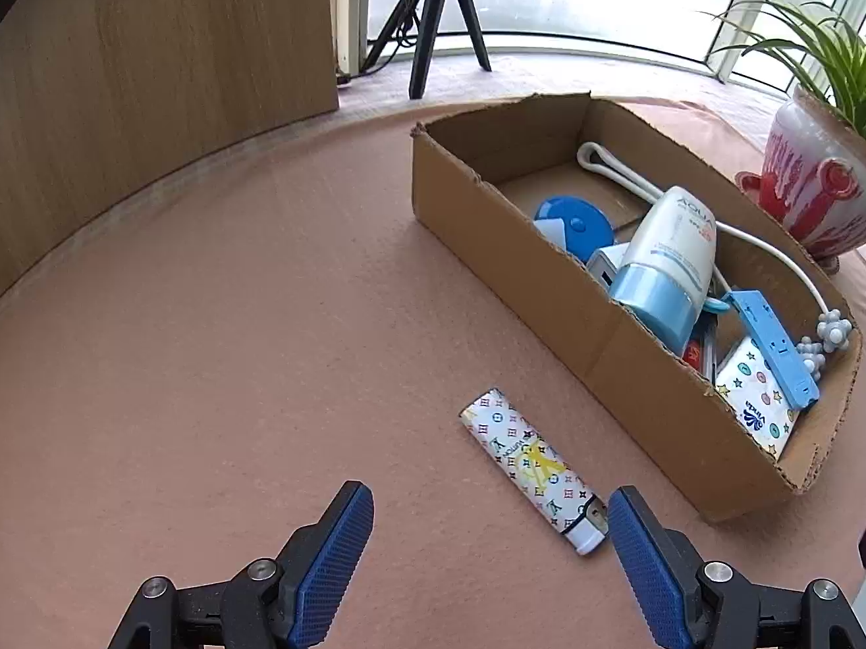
<question>Can you estimate how wide the lighter actually is?</question>
<answer>0.9 inches</answer>
<question>What's the distance from my viewpoint to the pink cloth?</question>
<answer>6.6 inches</answer>
<question>The lighter — how long is it?</question>
<answer>3.1 inches</answer>
<question>Estimate the true distance between the cardboard box at column 522, row 247 and the pink cloth at column 193, row 359.</question>
<answer>6.8 inches</answer>
